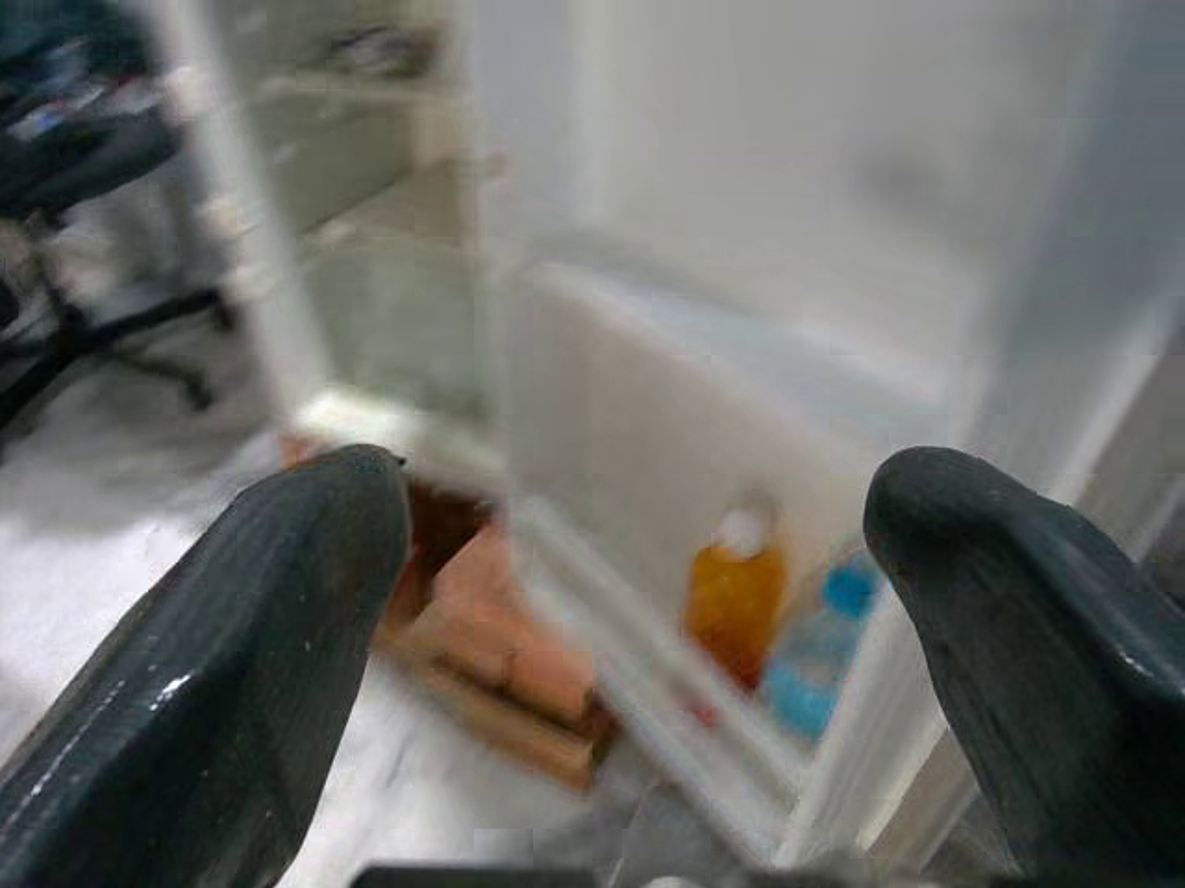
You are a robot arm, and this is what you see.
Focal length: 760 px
What's the depth to the orange bottle at pixel (737, 596)?
a) 20.3 inches b) 30.1 inches

a

The orange bottle at pixel (737, 596): how wide?
a) 12.1 inches b) 2.6 inches c) 4.3 inches d) 7.2 inches

b

